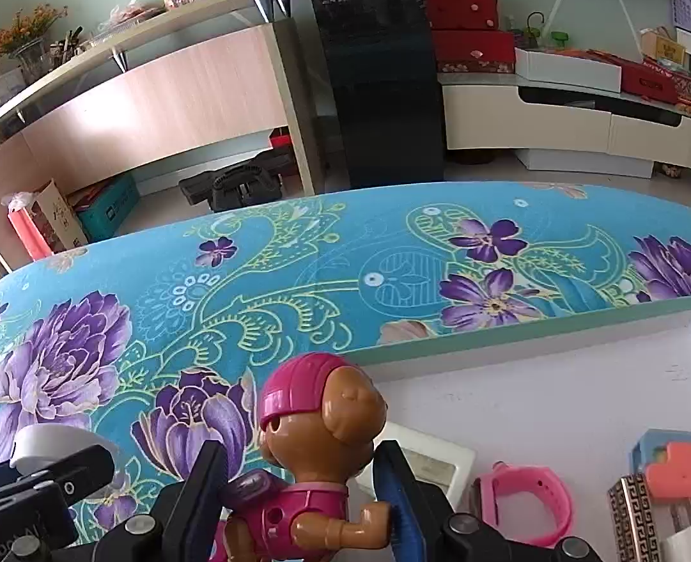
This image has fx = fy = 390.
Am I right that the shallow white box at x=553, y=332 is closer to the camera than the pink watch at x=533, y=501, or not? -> No
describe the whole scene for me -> A gripper is holding a small plastic toy figure over a table covered partly by a blue cloth with purple flowers. A few small items sit on the white area to the right. Behind the table there are light wood shelves, a tall black unit and a low cabinet with boxes on top.
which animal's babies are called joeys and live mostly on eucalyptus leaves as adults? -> The koala.
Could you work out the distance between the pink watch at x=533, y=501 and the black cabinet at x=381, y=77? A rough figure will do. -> 118 cm
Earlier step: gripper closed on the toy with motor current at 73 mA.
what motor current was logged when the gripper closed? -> The motor current was logged at 73 mA.
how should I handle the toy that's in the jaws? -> Grip gently, keep it steady, lower slowly.
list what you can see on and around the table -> A toy figure held in the gripper, a pink wristband, a patterned strip, some blue and orange-red items, a blue floral cloth, and shelves and cabinets behind.
